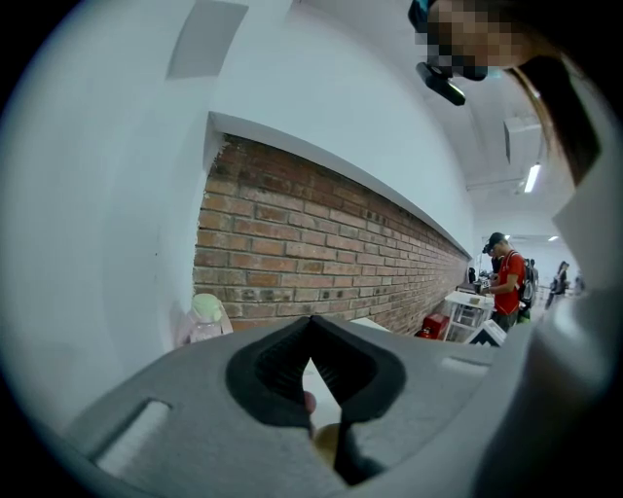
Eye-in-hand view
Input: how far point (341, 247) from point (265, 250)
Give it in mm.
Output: about 332 mm
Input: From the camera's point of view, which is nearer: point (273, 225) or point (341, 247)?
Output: point (273, 225)
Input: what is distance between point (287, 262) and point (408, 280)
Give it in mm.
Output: about 952 mm
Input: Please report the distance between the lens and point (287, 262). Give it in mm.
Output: about 534 mm
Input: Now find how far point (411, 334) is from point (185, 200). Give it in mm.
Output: about 1787 mm
